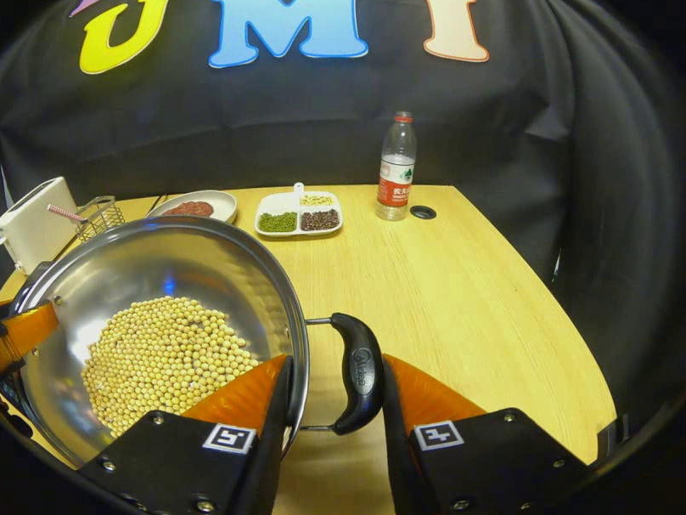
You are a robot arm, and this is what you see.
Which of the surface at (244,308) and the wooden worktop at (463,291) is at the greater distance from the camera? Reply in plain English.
The wooden worktop at (463,291), I'd say.
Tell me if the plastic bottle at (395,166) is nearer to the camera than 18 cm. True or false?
False
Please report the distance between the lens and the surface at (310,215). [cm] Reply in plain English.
The surface at (310,215) sits about 48.2 cm away.
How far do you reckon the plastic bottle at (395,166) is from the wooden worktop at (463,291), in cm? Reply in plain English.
Close to 25.1 cm.
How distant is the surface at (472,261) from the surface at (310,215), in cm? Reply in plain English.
I get 29.4 cm.
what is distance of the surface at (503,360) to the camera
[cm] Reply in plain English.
That's 25.5 cm.
